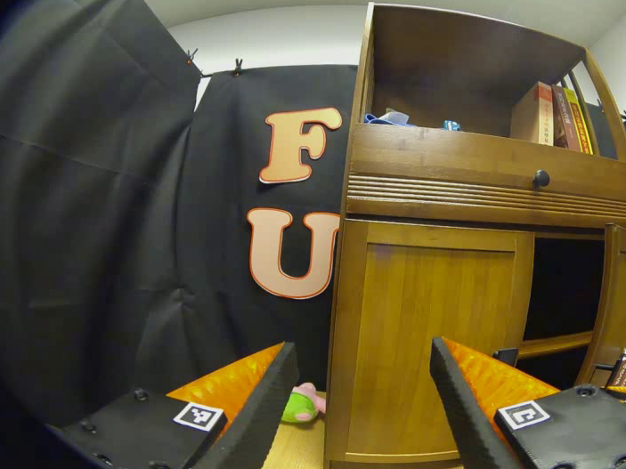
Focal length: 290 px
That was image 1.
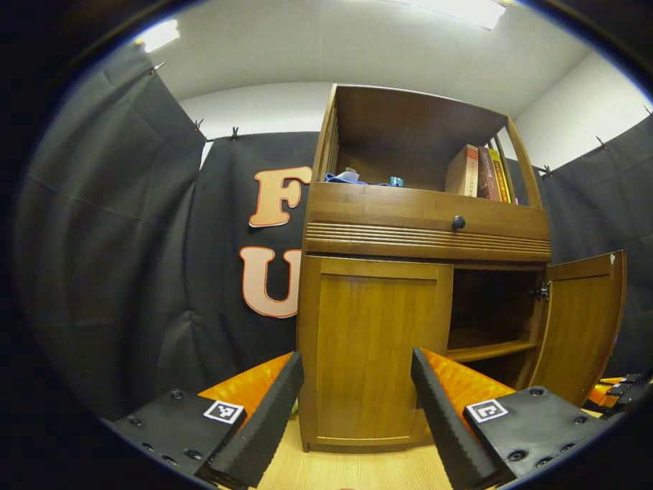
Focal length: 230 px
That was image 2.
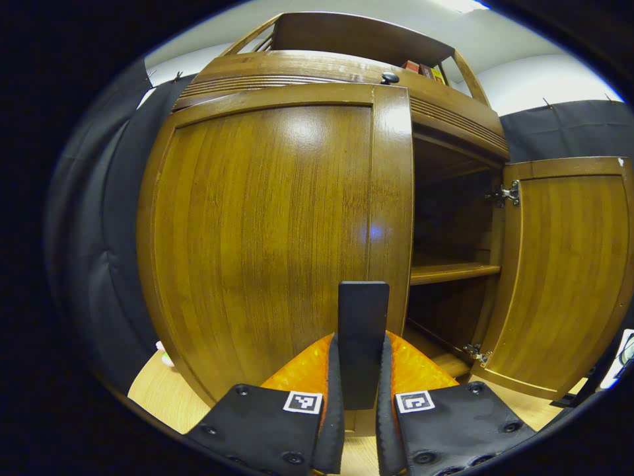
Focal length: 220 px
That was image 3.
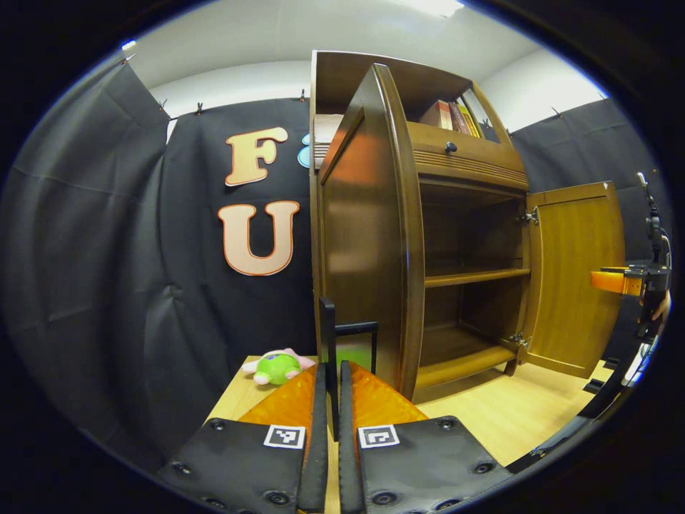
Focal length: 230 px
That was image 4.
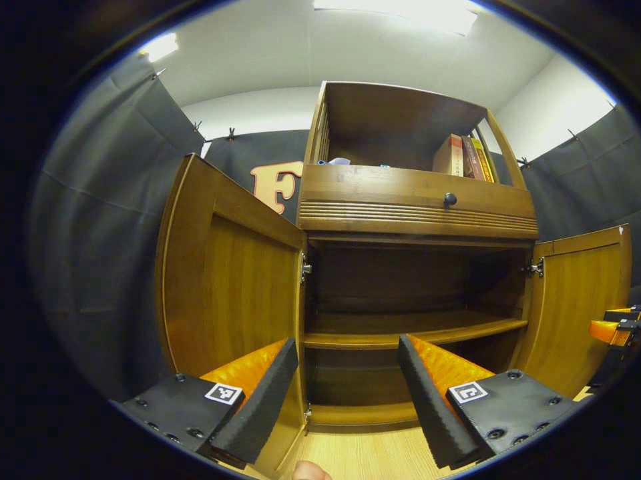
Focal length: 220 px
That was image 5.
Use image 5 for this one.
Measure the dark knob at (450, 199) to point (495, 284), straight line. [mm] 375
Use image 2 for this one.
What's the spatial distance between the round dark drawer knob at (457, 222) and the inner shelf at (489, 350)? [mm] 338
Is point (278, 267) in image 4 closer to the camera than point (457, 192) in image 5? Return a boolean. false
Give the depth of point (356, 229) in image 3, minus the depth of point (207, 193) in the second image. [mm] -786
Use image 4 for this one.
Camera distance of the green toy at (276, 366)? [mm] 542
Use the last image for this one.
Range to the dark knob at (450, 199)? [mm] 330
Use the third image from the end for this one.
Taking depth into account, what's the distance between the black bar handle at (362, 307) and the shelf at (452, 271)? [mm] 249
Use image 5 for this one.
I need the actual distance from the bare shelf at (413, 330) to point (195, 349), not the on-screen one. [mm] 458
